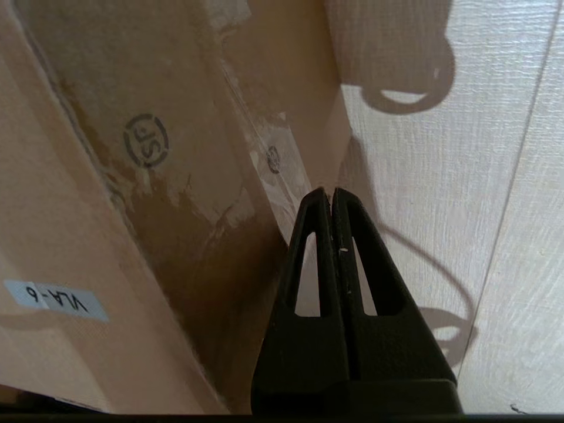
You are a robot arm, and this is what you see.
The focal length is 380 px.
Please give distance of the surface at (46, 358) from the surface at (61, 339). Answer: 2.1 cm
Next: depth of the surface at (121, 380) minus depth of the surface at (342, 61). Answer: -11.1 cm
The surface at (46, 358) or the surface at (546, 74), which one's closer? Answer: The surface at (46, 358)
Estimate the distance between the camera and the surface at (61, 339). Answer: 12.2 cm
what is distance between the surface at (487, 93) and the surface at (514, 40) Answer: 3.1 cm
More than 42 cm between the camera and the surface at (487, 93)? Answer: Nope
